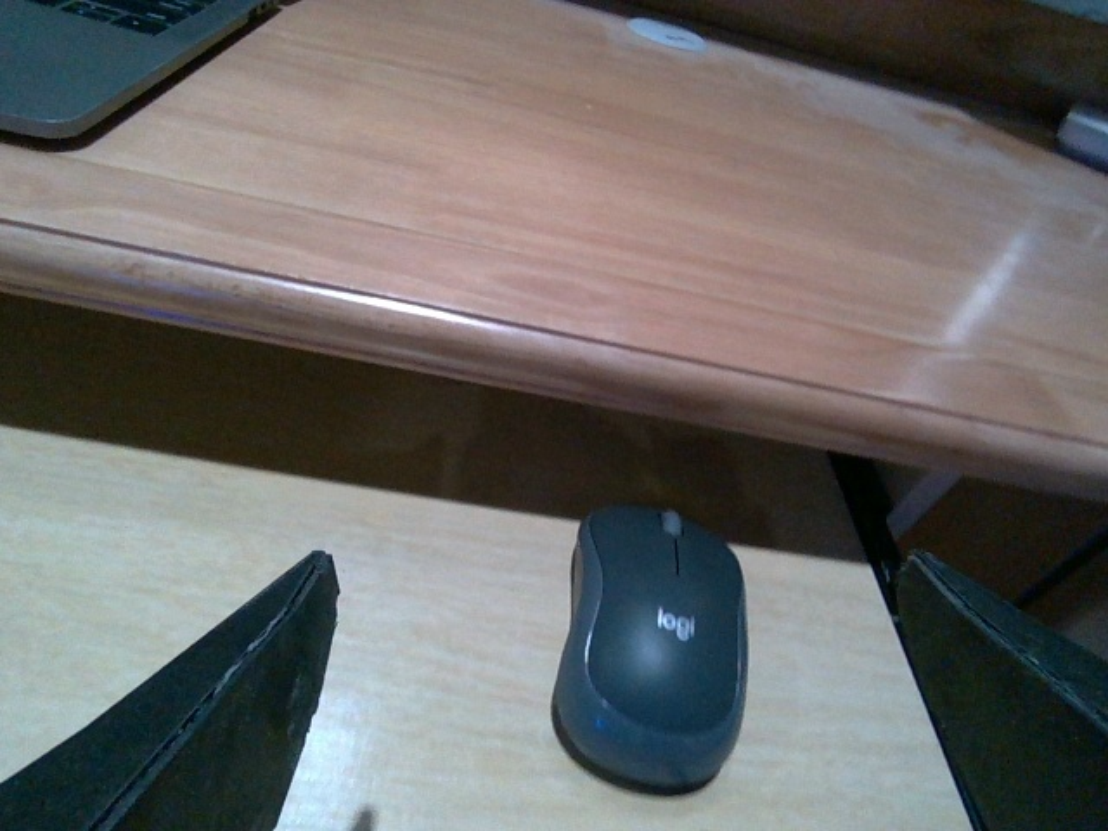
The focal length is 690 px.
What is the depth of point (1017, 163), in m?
0.523
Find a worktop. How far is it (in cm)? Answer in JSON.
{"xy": [727, 189], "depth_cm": 34.4}
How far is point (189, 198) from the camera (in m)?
0.226
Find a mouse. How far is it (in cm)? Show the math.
Position in the image: (655, 648)
Edges: (567, 638), (747, 664)
Size in pixels = √((747 - 567)² + (664 - 638)²) = 182 px
Physical size ≈ 5.3 cm
Depth = focal length · physical size / size in pixels = 690 · 5.3 / 182 = 20.1 cm
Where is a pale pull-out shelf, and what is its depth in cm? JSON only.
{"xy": [399, 572], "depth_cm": 23.2}
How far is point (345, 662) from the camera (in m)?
0.204
